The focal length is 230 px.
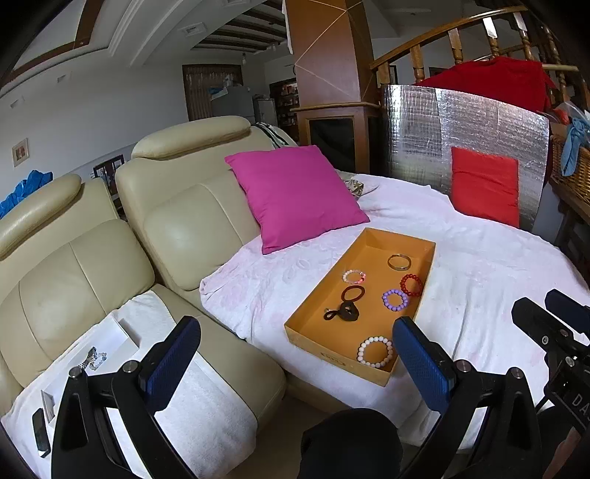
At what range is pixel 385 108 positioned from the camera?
1.01 m

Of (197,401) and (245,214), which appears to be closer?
(197,401)

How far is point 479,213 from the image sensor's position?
76.8cm

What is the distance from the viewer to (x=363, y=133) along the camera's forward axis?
99.6cm

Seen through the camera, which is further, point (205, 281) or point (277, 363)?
point (205, 281)

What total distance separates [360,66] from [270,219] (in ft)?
3.17

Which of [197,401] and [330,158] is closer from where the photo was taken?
[197,401]

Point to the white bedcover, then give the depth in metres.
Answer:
(479, 265), 0.467 metres

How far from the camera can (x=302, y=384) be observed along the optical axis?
44.7 centimetres

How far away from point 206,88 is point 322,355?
16.983 ft

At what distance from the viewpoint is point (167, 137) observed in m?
0.63

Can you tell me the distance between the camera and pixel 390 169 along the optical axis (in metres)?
1.21

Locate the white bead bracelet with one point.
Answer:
(375, 351)

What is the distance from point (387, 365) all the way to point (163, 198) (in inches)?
29.81

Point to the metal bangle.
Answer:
[398,261]

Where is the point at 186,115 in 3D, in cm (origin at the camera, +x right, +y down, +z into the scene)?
(-212.5, -270.5, 349.2)

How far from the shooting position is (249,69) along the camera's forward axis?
13.209ft

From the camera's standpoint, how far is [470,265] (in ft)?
1.57

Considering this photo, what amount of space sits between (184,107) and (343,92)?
4001 mm

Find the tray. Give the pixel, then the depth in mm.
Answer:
(372, 244), 602 mm

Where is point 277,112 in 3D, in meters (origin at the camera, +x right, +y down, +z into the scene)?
(-0.418, -3.424, 4.779)
